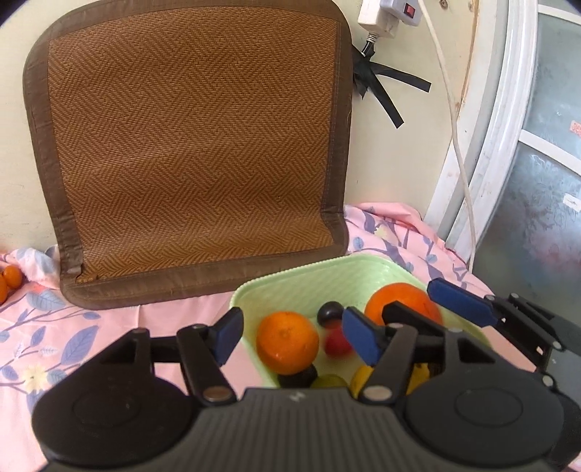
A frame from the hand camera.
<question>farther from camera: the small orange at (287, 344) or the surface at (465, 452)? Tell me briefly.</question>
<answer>The more distant is the small orange at (287, 344).</answer>
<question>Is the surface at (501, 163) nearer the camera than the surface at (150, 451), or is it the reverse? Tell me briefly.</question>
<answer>The surface at (150, 451) is nearer.</answer>
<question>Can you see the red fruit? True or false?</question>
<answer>True.</answer>
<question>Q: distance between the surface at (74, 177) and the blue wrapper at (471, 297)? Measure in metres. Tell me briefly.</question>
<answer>I don't see any blue wrapper in this image.</answer>
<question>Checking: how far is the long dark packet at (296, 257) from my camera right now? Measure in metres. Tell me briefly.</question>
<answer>I can't spot any long dark packet.</answer>
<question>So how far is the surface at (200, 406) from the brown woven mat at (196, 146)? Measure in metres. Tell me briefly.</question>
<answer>Roughly 0.263 m in a straight line.</answer>
